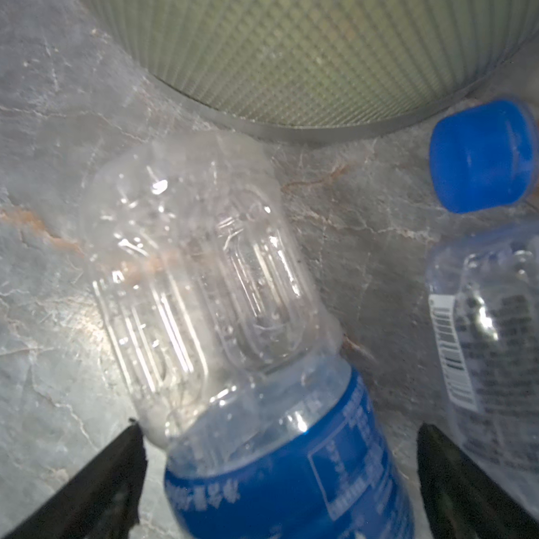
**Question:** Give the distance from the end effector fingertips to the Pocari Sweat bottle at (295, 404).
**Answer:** around 3.1cm

